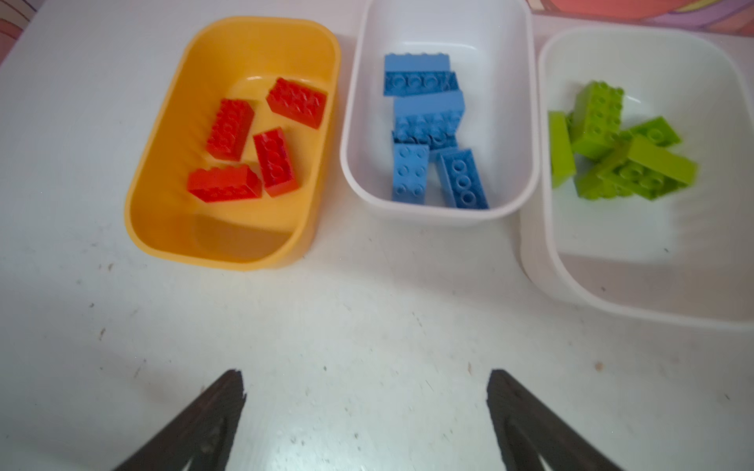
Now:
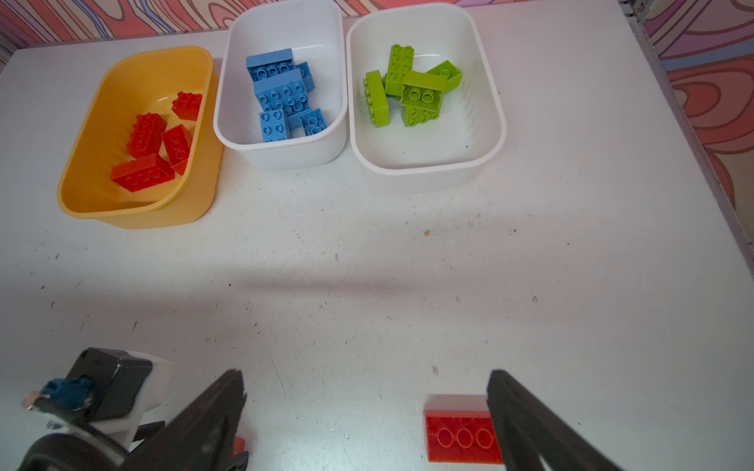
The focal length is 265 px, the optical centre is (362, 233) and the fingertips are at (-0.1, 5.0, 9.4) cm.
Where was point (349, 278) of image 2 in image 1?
[485, 403]
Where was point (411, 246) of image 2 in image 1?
[574, 380]
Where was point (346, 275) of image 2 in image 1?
[482, 398]
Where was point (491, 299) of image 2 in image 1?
out of view
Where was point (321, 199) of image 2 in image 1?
[453, 277]
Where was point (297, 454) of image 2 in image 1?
out of view
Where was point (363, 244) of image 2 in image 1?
[508, 358]
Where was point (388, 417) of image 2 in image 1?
out of view
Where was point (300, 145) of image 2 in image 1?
[458, 218]
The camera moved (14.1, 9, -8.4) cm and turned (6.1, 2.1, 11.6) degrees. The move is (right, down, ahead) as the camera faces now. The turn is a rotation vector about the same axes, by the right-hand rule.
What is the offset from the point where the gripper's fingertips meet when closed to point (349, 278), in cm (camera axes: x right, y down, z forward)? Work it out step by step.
In image 1: (485, 403)
Lens distortion: small
Corrected for the turn = (485, 403) rotated by (-6.1, -2.1, -11.6) degrees = (518, 412)
Parallax in x = 518 − 349 = 169 px
Pixels from centre = 518 − 362 = 156 px
Depth = (focal length × move right − pixels from centre × move ahead) ÷ parallax = (265 × 14.1 − 156 × (-8.4)) ÷ 169 = (3736.5 − (-1310.4)) ÷ 169 = 5046.9 ÷ 169 = 29.9 cm
Right of the camera ≈ -1.5 cm
Down from the camera ≈ 4.7 cm
From the fingertips = (right, down, depth) − fingertips = (-1.5, 4.7, 29.9) − (-0.1, 5.0, 9.4) = (-1.4, -0.3, 20.5) cm
Would closing now pinch that exact spot? no
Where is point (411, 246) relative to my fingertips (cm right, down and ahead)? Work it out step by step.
In image 1: (574, 380)
Lens distortion: small
Corrected for the turn = (574, 380) rotated by (-6.1, -2.1, -11.6) degrees = (598, 366)
Parallax in x = 598 − 411 = 187 px
Pixels from centre = 598 − 362 = 236 px
Depth = (focal length × move right − pixels from centre × move ahead) ÷ parallax = (265 × 14.1 − 236 × (-8.4)) ÷ 187 = (3736.5 − (-1982.4)) ÷ 187 = 5718.9 ÷ 187 = 30.6 cm
Right of the camera = (x − centre x) × depth ÷ focal length = (411 − 362) × 30.6 ÷ 265 = 5.7 cm
Down from the camera = (y − centre y) × depth ÷ focal length = (246 − 233) × 30.6 ÷ 265 = 1.5 cm
From the fingertips = (right, down, depth) − fingertips = (5.7, 1.5, 30.6) − (-0.1, 5.0, 9.4) = (5.8, -3.5, 21.2) cm
Would closing now pinch that exact spot? no
